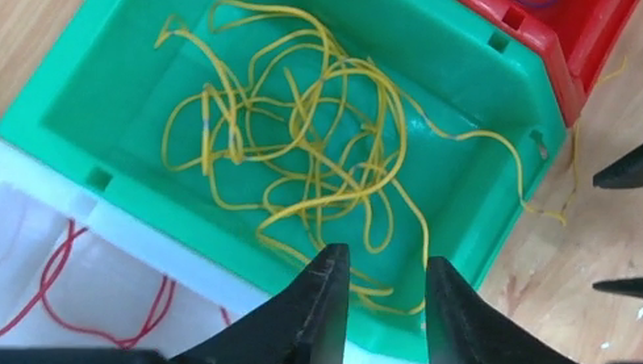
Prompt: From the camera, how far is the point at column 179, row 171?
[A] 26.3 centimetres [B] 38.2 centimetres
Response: A

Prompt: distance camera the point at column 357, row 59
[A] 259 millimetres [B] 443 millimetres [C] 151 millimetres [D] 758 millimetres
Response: A

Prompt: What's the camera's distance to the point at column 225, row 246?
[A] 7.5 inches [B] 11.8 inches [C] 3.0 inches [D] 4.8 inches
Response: A

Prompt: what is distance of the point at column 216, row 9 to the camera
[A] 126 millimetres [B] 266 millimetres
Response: B

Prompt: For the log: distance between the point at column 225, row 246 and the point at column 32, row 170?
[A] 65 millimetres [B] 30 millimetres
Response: A

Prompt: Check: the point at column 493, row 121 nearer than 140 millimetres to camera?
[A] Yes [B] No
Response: B

